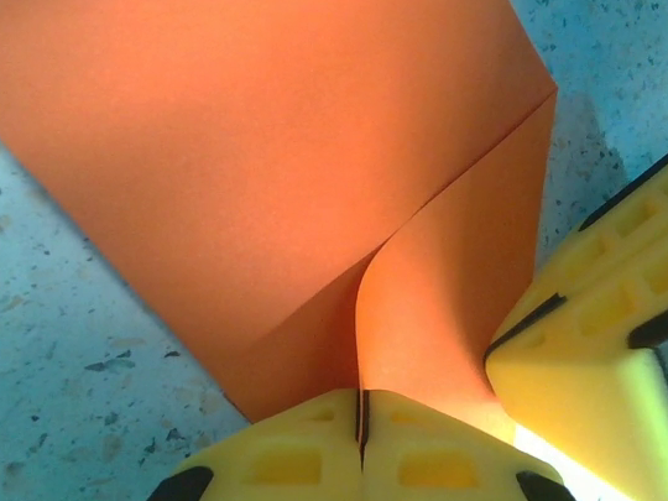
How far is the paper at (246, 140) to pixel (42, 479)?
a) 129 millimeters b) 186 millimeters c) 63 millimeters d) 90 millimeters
c) 63 millimeters
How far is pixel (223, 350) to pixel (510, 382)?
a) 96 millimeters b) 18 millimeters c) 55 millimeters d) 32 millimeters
c) 55 millimeters
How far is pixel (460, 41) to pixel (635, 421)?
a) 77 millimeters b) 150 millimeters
a) 77 millimeters
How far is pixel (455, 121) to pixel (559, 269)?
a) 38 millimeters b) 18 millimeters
a) 38 millimeters
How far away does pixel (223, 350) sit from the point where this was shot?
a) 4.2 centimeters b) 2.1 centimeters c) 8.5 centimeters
c) 8.5 centimeters
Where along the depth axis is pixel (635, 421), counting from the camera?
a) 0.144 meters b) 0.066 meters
b) 0.066 meters
